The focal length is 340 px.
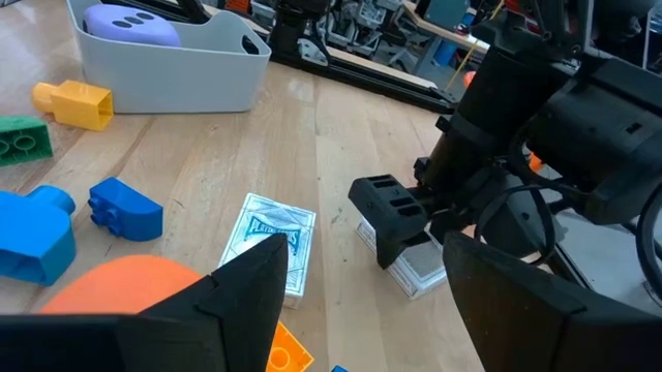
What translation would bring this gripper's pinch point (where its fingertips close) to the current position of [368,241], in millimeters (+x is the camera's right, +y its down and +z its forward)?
(26, 35, 222)

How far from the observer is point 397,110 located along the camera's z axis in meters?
0.62

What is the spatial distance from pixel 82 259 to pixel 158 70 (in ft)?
0.66

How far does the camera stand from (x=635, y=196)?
172 millimetres

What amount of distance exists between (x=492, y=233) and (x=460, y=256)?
0.17m

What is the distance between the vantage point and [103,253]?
0.775 feet

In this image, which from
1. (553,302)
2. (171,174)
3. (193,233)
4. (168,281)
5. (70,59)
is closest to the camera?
(553,302)

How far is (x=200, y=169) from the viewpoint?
13.06 inches

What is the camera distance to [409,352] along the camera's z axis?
0.854 ft

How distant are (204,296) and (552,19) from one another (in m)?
0.22

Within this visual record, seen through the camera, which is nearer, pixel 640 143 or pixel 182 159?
pixel 640 143

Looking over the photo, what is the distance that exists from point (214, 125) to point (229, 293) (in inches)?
14.31

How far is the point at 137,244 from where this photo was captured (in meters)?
0.25

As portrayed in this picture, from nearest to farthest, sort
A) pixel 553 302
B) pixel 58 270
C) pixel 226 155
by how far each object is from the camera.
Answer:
1. pixel 553 302
2. pixel 58 270
3. pixel 226 155

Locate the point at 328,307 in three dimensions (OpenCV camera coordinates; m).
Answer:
(-0.003, 0.096, 0.266)

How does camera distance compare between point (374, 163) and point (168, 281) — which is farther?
point (374, 163)

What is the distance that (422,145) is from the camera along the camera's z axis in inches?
21.51

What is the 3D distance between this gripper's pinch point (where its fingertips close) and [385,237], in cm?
13.0

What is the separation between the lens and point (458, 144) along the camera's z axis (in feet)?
0.80

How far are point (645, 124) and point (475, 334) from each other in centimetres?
15.7

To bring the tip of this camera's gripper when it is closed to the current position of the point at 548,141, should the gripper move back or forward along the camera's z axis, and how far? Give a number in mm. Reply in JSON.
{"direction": "forward", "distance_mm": 81}

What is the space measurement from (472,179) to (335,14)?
2.11 meters

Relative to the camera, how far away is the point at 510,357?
72 mm

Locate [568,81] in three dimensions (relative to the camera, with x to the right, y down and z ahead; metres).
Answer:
(0.136, -0.061, 0.190)

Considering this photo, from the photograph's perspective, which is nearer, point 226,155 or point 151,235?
point 151,235

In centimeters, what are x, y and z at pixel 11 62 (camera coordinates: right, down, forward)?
(-34.2, -13.4, 35.4)

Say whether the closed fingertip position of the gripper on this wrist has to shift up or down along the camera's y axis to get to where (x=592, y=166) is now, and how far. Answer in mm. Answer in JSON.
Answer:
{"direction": "up", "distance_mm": 29}
